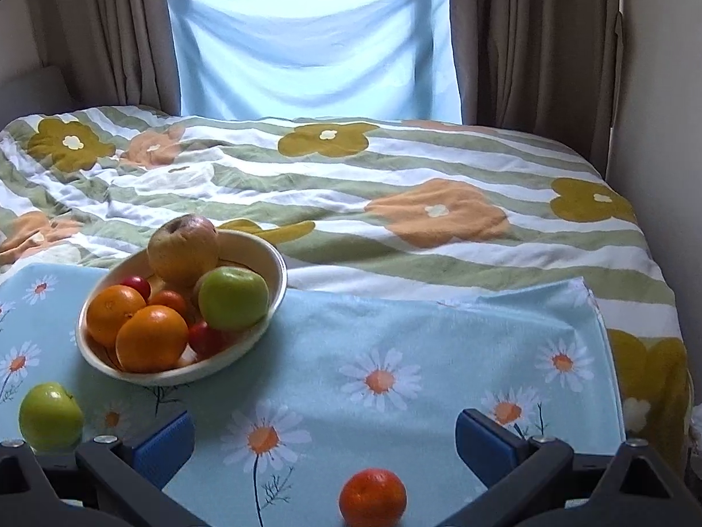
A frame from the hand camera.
Is the width of the green apple near (231,294) above 100 mm? (Y/N)

N

depth from camera for the light blue daisy cloth
(in millimetres)

317 mm

What's the camera depth reading for the green apple near (231,294)? (in millimetres)

306 mm

